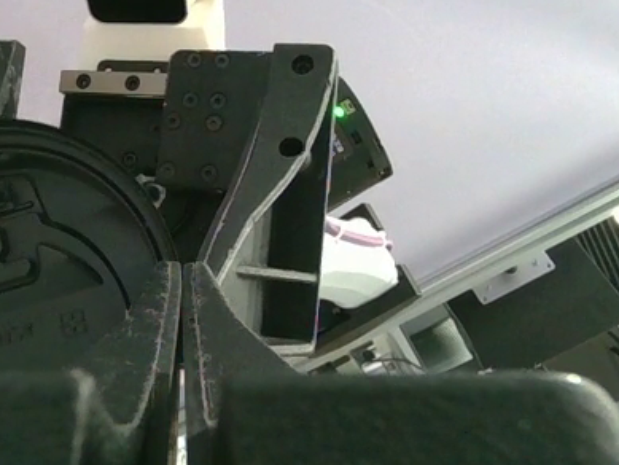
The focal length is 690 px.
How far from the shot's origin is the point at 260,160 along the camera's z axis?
205 millimetres

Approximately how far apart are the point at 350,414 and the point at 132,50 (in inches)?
9.94

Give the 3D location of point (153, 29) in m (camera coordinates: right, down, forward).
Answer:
(-0.062, -0.081, 0.262)

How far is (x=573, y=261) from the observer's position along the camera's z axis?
3.539ft

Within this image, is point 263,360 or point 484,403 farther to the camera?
point 263,360

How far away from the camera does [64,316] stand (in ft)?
0.530

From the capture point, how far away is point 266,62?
0.782 ft

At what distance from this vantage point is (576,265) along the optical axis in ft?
3.529

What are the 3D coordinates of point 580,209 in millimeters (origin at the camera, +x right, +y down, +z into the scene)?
(338, -32, 941)

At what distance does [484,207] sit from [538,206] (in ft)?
0.233

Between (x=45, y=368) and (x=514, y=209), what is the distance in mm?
844

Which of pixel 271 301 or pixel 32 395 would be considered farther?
pixel 271 301

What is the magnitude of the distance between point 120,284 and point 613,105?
0.868 meters

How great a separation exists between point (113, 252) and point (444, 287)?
0.822 metres

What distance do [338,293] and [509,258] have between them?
0.445 metres

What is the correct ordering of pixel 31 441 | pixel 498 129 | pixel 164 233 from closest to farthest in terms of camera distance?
pixel 31 441, pixel 164 233, pixel 498 129

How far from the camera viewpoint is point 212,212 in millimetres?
240

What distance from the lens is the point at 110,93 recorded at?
250mm

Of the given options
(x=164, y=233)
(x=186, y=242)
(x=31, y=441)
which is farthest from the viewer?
(x=186, y=242)

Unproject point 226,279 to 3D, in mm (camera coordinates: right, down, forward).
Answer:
(-22, 12, 178)

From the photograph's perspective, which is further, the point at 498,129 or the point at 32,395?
the point at 498,129

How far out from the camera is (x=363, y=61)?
81.8 cm

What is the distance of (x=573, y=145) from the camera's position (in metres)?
0.917
